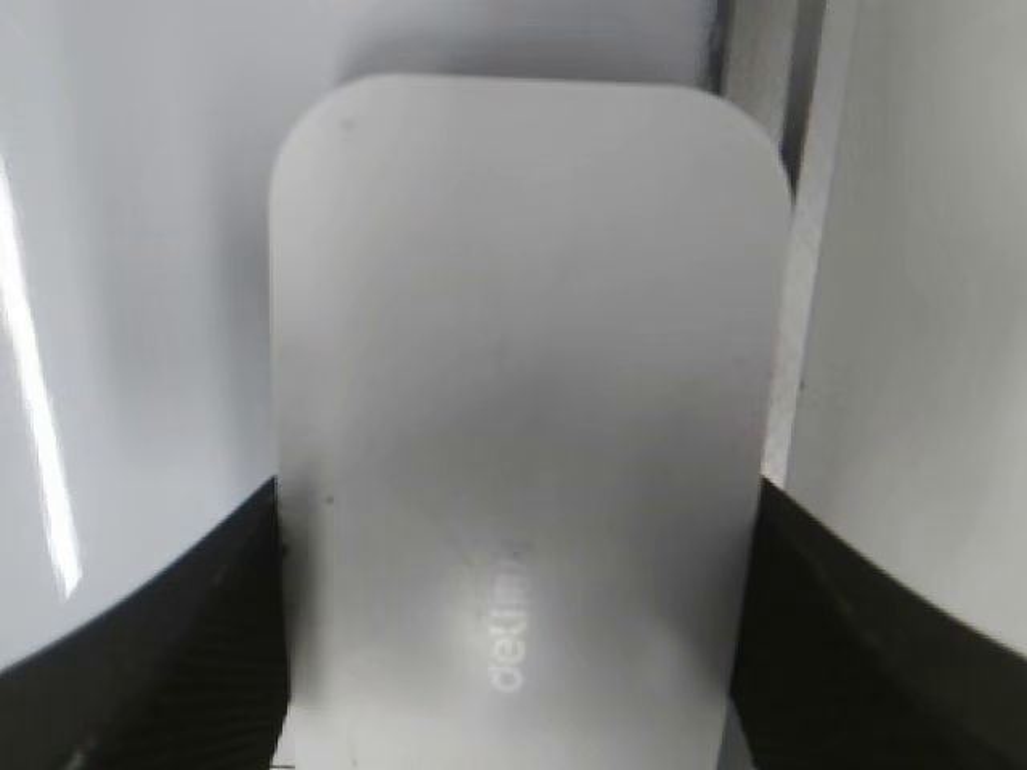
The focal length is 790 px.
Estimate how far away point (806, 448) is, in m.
0.143
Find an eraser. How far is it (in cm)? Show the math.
Pixel: (514, 352)
Opposite edges: (280, 422), (763, 422)
Size in the image = 763 - 280 = 483 px
Actual size ≈ 5.9 cm
Depth = focal length · actual size / size in the image = 790 · 5.9 / 483 = 9.7 cm
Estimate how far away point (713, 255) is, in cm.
9.3
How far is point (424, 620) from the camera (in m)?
0.100
